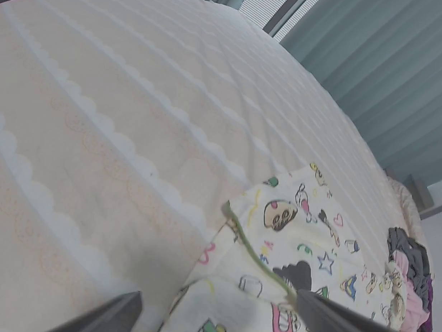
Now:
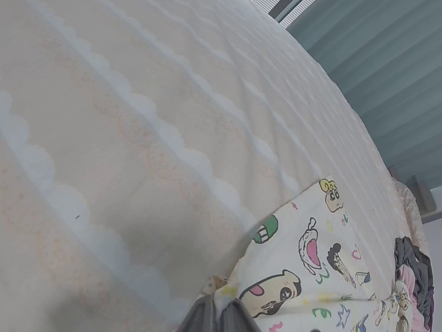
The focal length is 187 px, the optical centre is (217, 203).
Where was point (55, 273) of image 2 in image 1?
[138, 204]
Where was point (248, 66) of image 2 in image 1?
[246, 84]
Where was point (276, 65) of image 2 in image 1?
[270, 80]
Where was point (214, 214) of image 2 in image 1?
[229, 181]
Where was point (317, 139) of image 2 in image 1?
[304, 139]
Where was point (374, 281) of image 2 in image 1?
[363, 254]
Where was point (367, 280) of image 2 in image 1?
[355, 249]
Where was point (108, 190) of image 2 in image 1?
[167, 162]
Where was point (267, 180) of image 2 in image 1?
[262, 164]
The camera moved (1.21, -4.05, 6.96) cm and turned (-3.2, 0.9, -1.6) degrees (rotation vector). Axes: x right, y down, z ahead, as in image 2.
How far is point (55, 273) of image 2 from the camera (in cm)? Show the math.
In image 1: (138, 204)
Lens distortion: too large to triangulate
Depth ≈ 6.5 cm
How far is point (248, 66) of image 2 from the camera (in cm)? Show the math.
In image 1: (246, 84)
Lens distortion: too large to triangulate
Depth ≈ 23.7 cm
